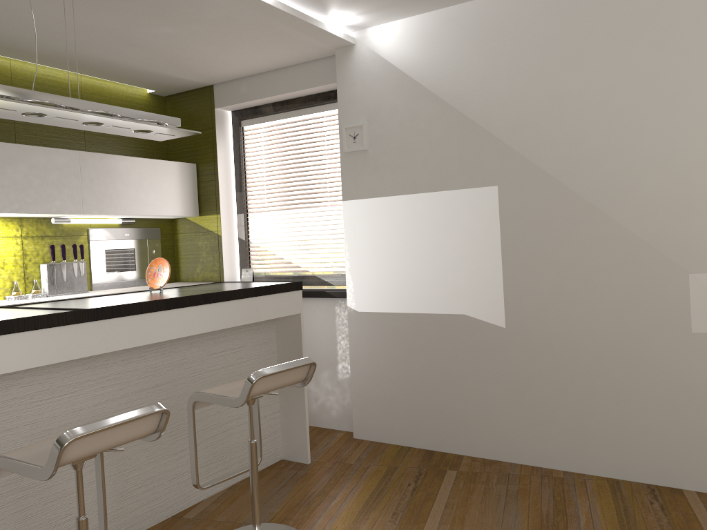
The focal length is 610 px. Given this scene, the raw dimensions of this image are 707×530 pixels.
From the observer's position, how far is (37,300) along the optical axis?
12.6 ft

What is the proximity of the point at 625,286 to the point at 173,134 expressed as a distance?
2553mm

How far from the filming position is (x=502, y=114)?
3564 millimetres

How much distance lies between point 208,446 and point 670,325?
8.32 feet

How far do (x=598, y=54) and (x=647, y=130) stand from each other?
0.49 metres

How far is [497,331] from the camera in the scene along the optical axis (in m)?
3.65

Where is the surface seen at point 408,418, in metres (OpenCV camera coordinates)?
(0.36, 1.01, 4.01)

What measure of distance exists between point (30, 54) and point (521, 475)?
3996 millimetres

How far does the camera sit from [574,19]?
3.32 meters

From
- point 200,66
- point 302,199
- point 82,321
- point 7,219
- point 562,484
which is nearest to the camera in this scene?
point 82,321

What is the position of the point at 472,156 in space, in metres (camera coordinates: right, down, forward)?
(0.71, -0.65, 3.67)

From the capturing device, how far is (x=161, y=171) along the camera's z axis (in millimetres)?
4728

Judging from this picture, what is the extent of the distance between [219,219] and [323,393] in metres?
1.63

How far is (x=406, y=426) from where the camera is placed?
4.02m

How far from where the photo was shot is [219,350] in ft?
11.3

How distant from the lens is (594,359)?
3370 mm

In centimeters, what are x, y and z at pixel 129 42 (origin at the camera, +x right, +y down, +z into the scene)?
(-140, -139, 382)

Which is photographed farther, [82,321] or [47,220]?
[47,220]

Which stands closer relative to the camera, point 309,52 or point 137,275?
point 309,52

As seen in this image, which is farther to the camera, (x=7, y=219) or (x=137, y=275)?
(x=137, y=275)

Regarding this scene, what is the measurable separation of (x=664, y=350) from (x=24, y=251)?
4.00 meters

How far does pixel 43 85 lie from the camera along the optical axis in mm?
4287

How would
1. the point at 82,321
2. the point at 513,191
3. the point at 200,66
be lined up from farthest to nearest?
the point at 200,66
the point at 513,191
the point at 82,321
